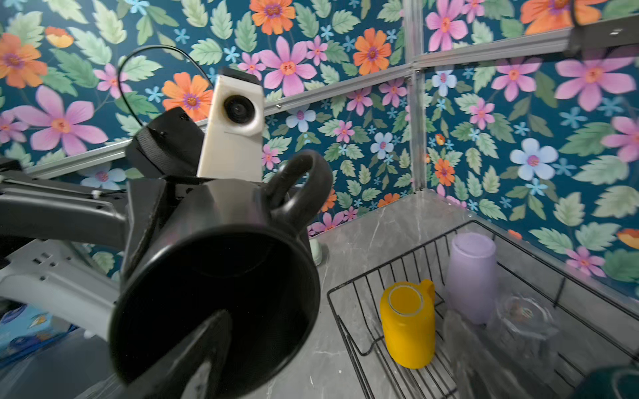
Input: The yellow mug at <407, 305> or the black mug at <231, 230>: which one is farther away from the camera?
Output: the yellow mug
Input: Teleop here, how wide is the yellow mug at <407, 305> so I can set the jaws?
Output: 7.5 cm
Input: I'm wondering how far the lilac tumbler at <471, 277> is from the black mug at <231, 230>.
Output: 38.5 cm
